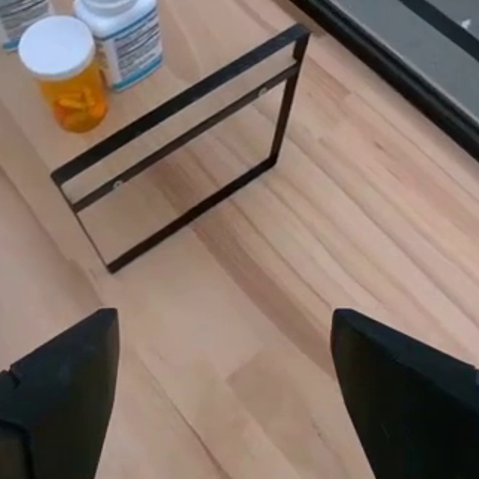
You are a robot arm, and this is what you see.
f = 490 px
From one end to the other, the orange medicine bottle at x=58, y=46 is roughly 73 millimetres.
From where the picture was taken, the white-capped bottle at x=115, y=5 is about 289 millimetres away.
